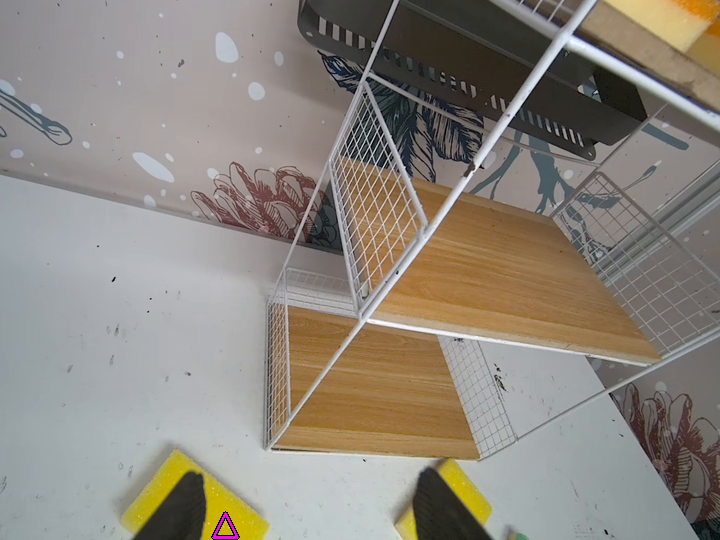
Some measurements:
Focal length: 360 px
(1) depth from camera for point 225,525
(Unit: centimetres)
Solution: 32.6 cm
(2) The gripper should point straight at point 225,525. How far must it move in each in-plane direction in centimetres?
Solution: Left 7.2 cm and down 24.6 cm
